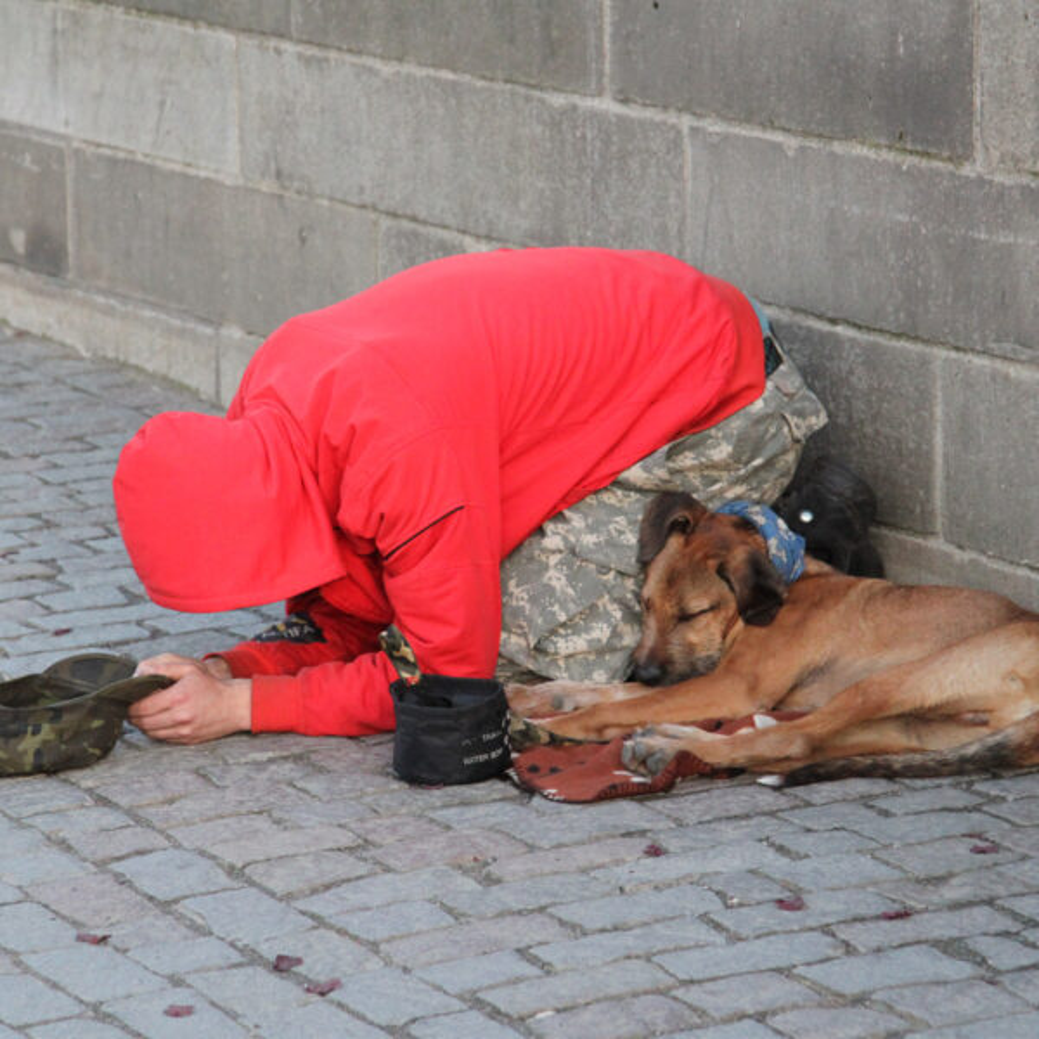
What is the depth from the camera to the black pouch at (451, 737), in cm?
999.2
